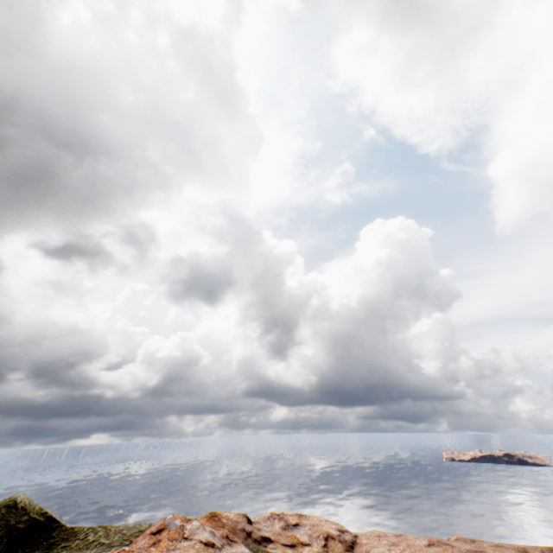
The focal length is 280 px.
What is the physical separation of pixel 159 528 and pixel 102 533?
20.5 ft

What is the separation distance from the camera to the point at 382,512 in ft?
251

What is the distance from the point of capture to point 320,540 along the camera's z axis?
32594 millimetres

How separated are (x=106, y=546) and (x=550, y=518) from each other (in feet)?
344

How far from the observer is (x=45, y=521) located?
82.6 feet

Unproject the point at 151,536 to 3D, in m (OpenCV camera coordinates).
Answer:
(-10.48, 21.79, 23.20)

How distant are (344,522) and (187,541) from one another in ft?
228

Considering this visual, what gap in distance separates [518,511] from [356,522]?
154 feet

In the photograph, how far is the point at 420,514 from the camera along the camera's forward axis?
74.9 m

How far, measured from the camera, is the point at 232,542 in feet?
82.2

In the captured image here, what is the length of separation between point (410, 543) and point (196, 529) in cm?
2607

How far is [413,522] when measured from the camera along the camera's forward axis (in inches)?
2751

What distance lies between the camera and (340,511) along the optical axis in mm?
77438

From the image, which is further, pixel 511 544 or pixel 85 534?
pixel 511 544

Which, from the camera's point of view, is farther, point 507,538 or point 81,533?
point 507,538

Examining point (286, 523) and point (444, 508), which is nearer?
point (286, 523)

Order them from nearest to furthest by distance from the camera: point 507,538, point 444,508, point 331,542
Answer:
point 331,542 → point 507,538 → point 444,508

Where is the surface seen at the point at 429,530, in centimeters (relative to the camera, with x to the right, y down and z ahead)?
(3602, 5990, 6531)

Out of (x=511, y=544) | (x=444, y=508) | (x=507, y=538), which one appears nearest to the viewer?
(x=511, y=544)

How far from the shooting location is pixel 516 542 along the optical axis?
5900 cm

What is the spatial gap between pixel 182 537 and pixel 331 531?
2223cm

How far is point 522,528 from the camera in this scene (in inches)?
2584

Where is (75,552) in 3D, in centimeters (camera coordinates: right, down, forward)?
(-1696, 2331, 2334)
